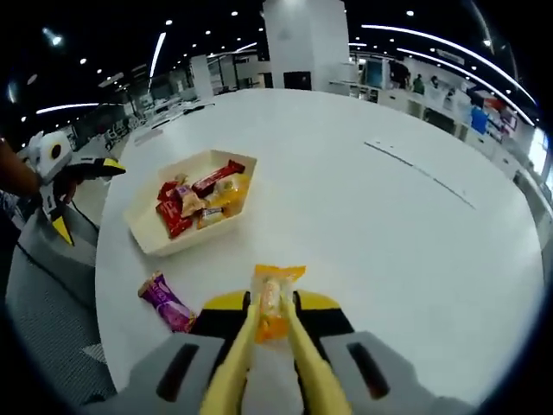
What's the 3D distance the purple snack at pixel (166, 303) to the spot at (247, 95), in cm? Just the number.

133.4

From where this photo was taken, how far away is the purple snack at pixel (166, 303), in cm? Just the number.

13.4

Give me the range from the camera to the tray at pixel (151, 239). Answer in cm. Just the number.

20.5

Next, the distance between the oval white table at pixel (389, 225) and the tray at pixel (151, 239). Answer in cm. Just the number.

30.8

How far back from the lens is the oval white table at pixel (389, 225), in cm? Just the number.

19.1

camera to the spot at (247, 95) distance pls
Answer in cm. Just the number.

109.8

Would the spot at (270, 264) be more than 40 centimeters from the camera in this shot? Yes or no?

no

